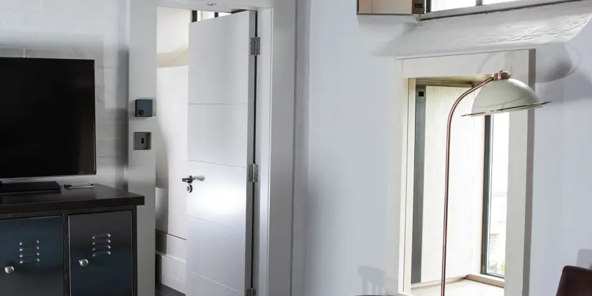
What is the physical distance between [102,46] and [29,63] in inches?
20.4

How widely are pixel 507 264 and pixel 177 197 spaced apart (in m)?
3.01

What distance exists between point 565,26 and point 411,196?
1.14 meters

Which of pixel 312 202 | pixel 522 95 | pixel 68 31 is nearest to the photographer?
pixel 522 95

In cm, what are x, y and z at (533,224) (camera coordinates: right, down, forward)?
(102, 33, 326)

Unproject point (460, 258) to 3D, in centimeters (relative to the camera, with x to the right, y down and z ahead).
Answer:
(85, 58, 390)

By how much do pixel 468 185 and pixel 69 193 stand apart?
198 cm

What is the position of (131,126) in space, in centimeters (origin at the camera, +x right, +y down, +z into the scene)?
(-86, -11, 381)

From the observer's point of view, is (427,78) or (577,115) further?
(427,78)

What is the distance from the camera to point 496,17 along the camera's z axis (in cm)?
348

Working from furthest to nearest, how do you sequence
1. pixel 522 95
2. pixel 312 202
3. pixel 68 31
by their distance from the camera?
pixel 312 202
pixel 68 31
pixel 522 95

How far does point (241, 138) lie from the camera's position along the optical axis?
4.44 meters

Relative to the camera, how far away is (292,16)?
4.39m

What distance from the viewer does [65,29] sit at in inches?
143

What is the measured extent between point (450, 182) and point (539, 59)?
0.82m

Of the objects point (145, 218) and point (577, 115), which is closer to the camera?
point (577, 115)

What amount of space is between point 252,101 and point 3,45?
4.96 feet

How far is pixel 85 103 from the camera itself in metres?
3.47

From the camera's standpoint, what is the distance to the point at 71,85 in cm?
343

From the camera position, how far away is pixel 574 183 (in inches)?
123

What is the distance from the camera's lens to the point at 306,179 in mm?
4523

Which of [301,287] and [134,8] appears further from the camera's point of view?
[301,287]

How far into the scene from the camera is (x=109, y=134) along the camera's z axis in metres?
3.79
